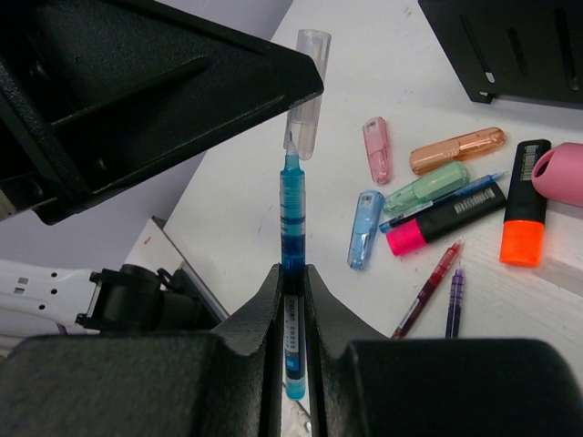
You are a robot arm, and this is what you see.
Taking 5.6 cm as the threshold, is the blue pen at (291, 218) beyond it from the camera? yep
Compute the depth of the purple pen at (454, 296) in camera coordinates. 29.1 cm.
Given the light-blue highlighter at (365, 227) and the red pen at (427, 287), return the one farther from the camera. The light-blue highlighter.
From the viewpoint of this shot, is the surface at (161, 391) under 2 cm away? nope
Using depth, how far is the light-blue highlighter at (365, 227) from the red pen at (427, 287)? My estimate is 8.8 cm.
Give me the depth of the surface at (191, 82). It's about 10.7 cm away.
